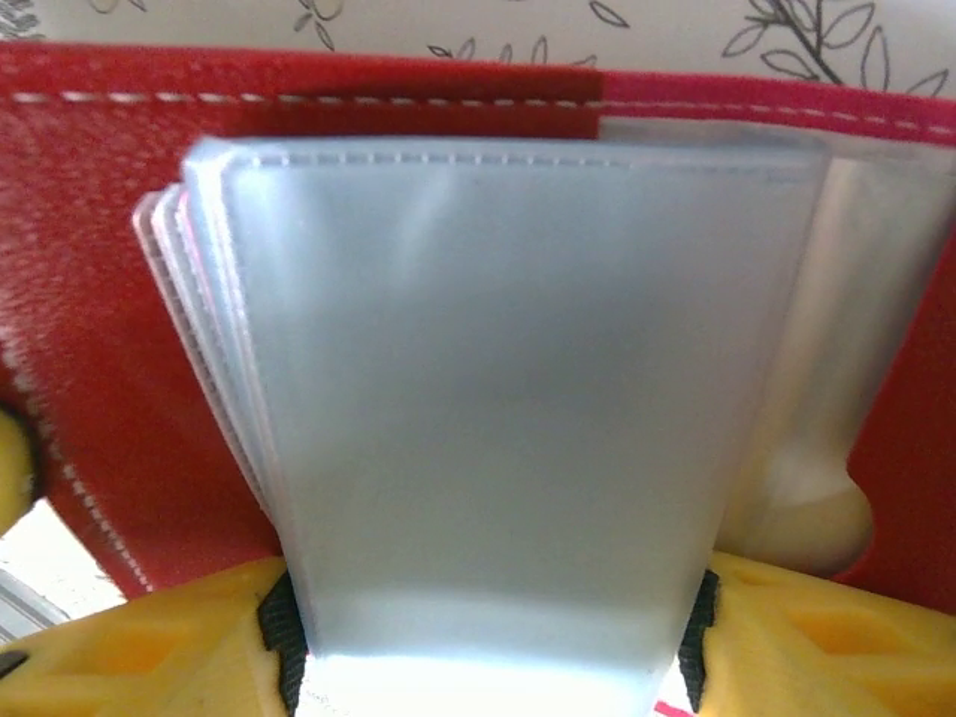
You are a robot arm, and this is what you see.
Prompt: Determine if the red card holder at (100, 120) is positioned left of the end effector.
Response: Yes.

